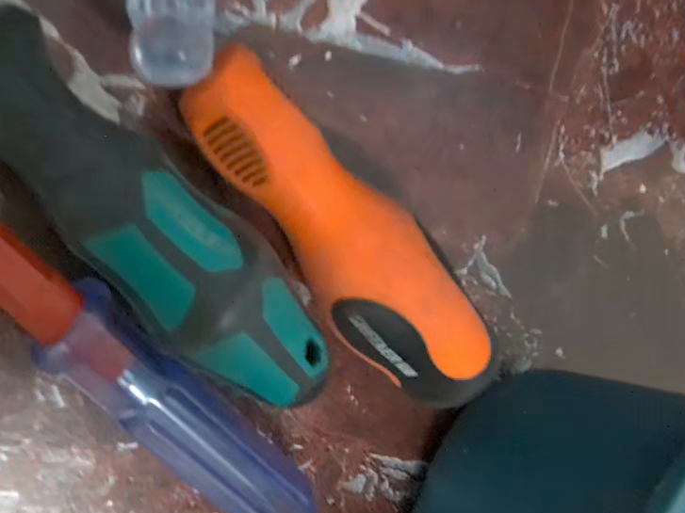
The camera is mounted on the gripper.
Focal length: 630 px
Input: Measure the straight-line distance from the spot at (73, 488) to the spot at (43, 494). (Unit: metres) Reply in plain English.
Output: Straight-line distance, the spot at (73, 488) to the spot at (43, 494): 0.007 metres.
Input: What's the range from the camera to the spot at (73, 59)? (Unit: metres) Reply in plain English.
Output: Looking through the camera, the spot at (73, 59) is about 0.122 metres away.
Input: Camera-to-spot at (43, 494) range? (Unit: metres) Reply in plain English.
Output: By my estimate, the spot at (43, 494) is 0.128 metres from the camera.
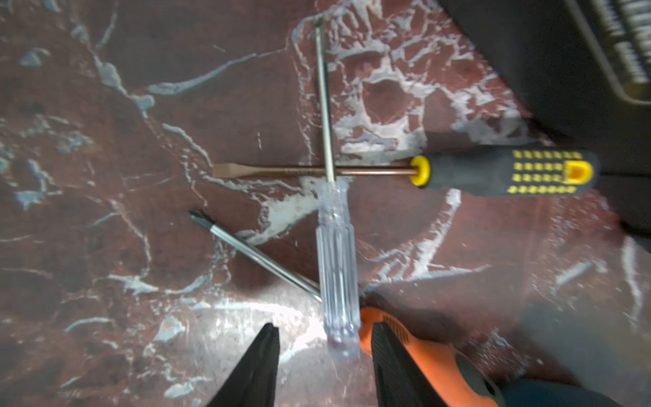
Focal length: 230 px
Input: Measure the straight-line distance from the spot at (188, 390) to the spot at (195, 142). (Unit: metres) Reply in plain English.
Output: Straight-line distance, the spot at (188, 390) to the spot at (195, 142): 0.115 metres.
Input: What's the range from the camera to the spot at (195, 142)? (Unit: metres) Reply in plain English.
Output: Looking through the camera, the spot at (195, 142) is about 0.100 metres away.
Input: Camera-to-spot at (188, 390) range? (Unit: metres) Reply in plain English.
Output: By my estimate, the spot at (188, 390) is 0.115 metres from the camera.
